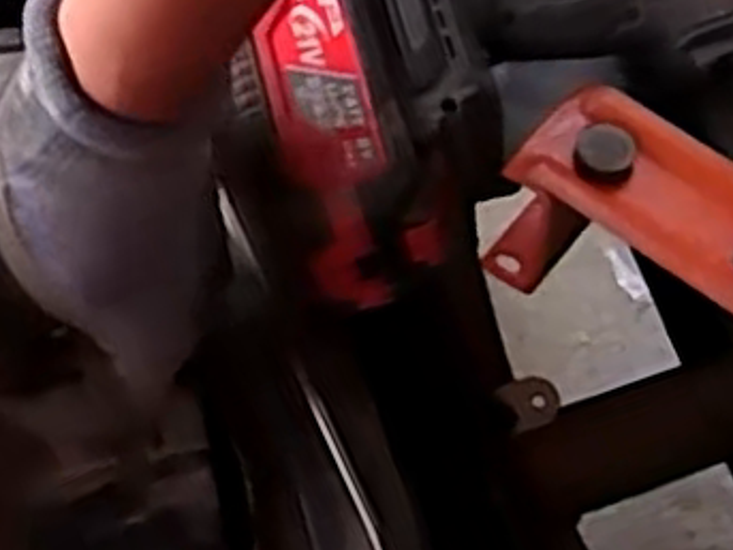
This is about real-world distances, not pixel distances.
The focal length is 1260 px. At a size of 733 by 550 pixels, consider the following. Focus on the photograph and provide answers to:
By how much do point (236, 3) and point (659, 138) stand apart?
16.4 cm

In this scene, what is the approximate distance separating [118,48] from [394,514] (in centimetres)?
17.9

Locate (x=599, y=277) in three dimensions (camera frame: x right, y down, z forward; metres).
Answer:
(0.153, 0.001, 0.816)

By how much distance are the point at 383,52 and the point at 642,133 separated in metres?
0.091

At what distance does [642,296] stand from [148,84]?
539 millimetres

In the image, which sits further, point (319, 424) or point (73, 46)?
point (319, 424)

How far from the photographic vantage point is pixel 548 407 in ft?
1.513

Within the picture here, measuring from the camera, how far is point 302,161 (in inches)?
15.66

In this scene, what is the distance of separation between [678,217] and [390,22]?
0.116 m

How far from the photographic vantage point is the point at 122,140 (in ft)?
1.096

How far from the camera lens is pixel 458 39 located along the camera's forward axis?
1.353 ft

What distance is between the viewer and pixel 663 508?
751 mm

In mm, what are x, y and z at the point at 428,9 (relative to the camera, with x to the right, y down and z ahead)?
(21, -89, 419)

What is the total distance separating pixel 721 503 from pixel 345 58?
0.453 meters

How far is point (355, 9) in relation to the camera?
417 mm

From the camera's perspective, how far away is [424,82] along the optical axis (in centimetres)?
40.7

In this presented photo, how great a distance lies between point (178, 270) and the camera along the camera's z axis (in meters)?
0.377

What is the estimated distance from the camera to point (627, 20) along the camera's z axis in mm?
427

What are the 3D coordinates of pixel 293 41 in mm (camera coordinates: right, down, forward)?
(-23, -76, 413)
